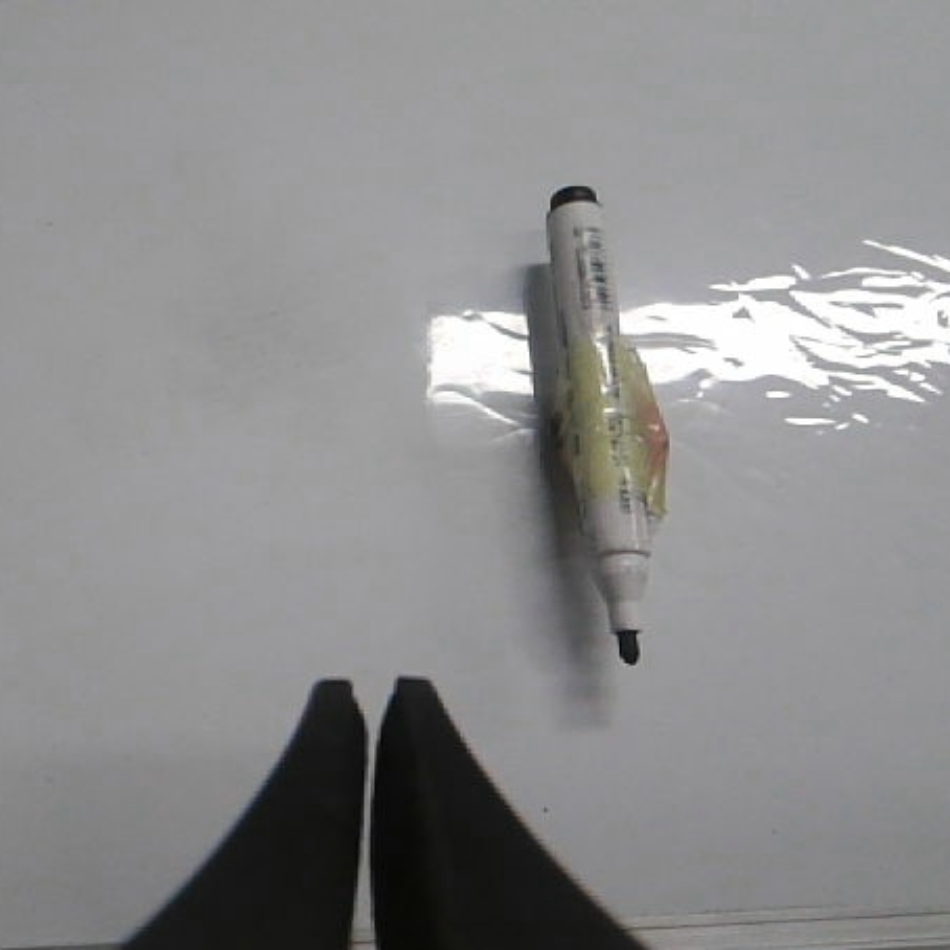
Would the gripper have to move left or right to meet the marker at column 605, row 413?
Right
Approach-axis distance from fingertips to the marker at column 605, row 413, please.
Roughly 0.146 m
